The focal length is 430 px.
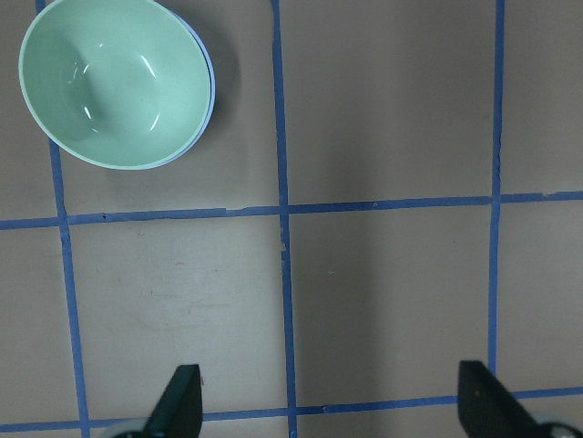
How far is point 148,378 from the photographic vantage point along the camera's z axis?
0.49m

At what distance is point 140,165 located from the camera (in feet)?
1.25

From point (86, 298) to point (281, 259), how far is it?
0.22 meters

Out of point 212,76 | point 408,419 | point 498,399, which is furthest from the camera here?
point 408,419

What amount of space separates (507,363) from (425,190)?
24.5 centimetres

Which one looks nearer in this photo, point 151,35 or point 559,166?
point 151,35

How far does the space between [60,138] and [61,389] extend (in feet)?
0.97

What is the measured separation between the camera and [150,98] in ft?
1.43

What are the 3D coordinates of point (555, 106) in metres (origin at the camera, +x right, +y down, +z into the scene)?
(0.279, -0.121, 0.462)

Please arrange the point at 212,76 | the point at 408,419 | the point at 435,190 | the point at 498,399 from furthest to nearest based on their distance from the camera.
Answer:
1. the point at 408,419
2. the point at 435,190
3. the point at 212,76
4. the point at 498,399

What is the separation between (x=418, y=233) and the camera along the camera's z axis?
483 millimetres

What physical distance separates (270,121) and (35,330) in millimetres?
352

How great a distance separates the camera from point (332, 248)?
18.91 inches

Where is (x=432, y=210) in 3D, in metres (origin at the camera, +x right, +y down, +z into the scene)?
(0.149, -0.008, 0.478)

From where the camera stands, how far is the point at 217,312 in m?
0.48

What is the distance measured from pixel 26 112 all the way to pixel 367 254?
1.290ft

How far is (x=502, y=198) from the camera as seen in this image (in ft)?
1.58

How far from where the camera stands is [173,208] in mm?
466

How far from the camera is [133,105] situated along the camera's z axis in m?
0.44

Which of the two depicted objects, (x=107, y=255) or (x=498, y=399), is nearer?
(x=498, y=399)

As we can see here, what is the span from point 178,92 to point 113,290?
228mm

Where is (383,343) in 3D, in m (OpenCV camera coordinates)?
(0.100, 0.149, 0.508)

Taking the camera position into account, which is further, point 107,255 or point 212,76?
point 107,255
